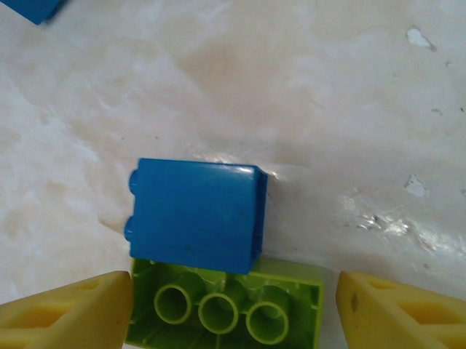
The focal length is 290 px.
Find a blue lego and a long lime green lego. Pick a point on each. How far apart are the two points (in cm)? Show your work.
Blue lego: at (198, 217), depth ≈ 8.5 cm
Long lime green lego: at (193, 308), depth ≈ 9.8 cm
Gap across the image ≈ 3.3 cm
Depth gap = 9.8 - 8.5 = 1.3 cm
Straight-line distance = √(gap across the image² + depth gap²) = √(3.3² + 1.3²) = 3.5 cm
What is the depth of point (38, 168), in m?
0.136
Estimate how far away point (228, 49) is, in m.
0.119
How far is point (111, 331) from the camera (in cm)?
7.9
